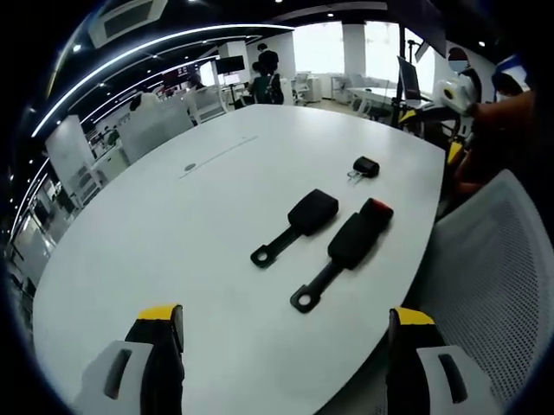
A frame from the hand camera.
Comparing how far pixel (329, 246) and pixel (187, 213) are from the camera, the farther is pixel (187, 213).
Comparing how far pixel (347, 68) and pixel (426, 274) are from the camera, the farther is pixel (347, 68).
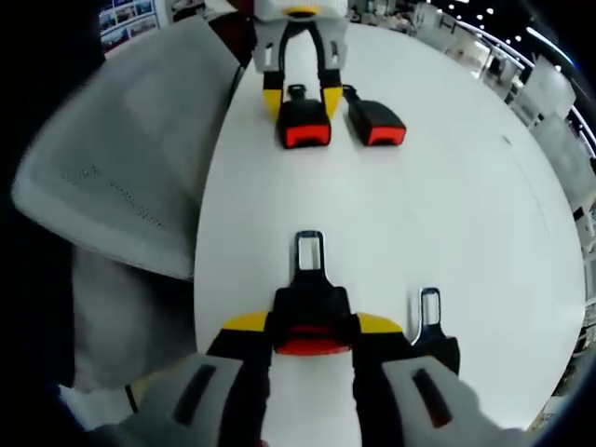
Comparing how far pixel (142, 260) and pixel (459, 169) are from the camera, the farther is pixel (459, 169).
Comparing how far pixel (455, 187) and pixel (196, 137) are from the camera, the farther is pixel (196, 137).
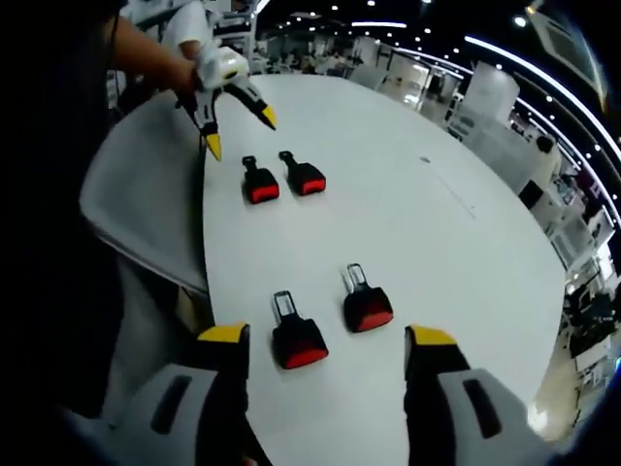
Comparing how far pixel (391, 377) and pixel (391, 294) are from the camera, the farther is pixel (391, 294).
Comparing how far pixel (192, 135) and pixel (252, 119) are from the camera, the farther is pixel (252, 119).
